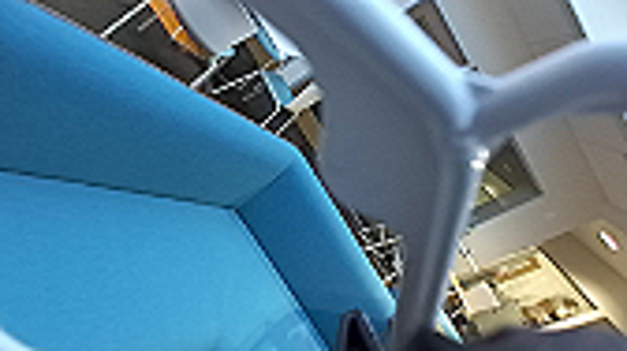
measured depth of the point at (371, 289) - 124 cm
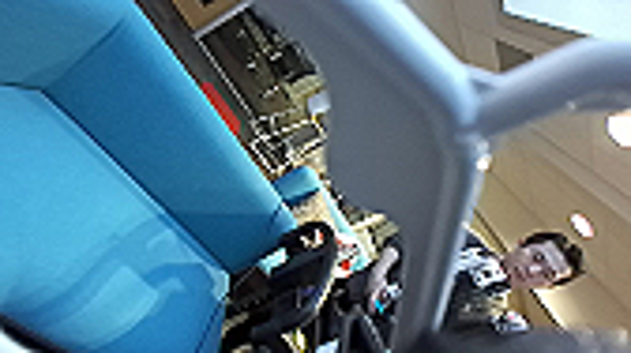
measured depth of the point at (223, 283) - 124 cm
